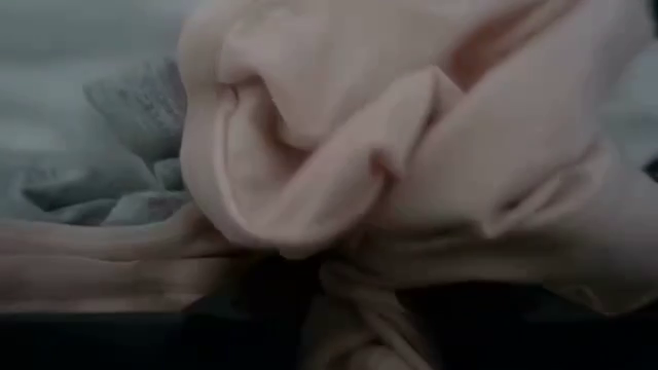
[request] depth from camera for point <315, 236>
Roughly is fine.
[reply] Maybe 7 cm.
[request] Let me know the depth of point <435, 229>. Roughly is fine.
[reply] About 8 cm from the camera.
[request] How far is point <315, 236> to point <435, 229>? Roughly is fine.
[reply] Estimated: 3 cm.
